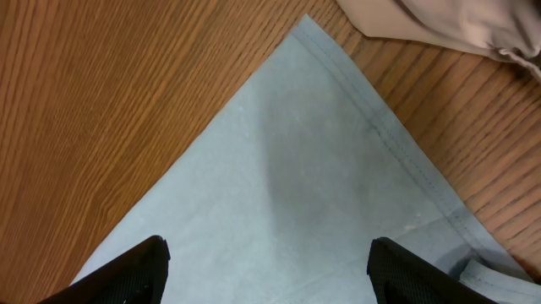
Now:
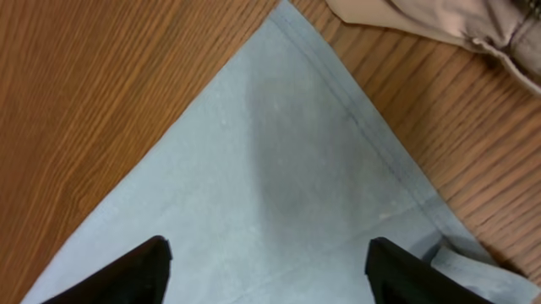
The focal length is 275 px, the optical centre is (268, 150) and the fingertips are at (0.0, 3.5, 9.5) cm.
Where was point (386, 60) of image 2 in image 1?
[409, 72]
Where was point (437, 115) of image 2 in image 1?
[462, 126]
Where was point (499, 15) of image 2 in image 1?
[527, 28]
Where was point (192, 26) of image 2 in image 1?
[216, 42]
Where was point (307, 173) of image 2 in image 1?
[327, 185]
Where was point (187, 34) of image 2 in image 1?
[211, 49]
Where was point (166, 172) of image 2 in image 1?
[190, 183]
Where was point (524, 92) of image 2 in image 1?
out of view
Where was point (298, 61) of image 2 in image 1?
[320, 74]
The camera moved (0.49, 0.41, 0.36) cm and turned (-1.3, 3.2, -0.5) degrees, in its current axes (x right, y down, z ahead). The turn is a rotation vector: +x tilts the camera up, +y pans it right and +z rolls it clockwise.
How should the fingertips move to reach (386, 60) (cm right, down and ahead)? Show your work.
Match in image 1: (409, 72)
Lens distortion: small
With the camera's turn undone = (409, 72) rotated by (1.3, -3.2, 0.5) degrees = (392, 69)
Parallax in y = 69 - 60 = 9 px, too small to triangulate
Depth ≈ 16.7 cm
Right of the camera ≈ 7.3 cm
Down from the camera ≈ -5.6 cm
Offset = (right, down, depth) - fingertips = (7.3, -5.6, 16.7) - (0.0, 3.5, 9.5) = (7.3, -9.1, 7.2) cm
If I closed now, would that point be between the fingertips? no
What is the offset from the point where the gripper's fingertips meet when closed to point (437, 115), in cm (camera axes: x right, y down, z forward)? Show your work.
Match in image 1: (462, 126)
Lens distortion: small
With the camera's turn undone = (462, 126) rotated by (1.3, -3.2, 0.5) degrees = (440, 122)
Parallax in y = 122 - 115 = 7 px, too small to triangulate
Depth ≈ 16.8 cm
Right of the camera = (x - centre x) × depth / focal length = (437 - 268) × 16.8 / 275 = 10.3 cm
Down from the camera = (y - centre y) × depth / focal length = (115 - 150) × 16.8 / 275 = -2.1 cm
Offset = (right, down, depth) - fingertips = (10.3, -2.1, 16.8) - (0.0, 3.5, 9.5) = (10.3, -5.6, 7.3) cm
If I closed now, would that point be between the fingertips? no
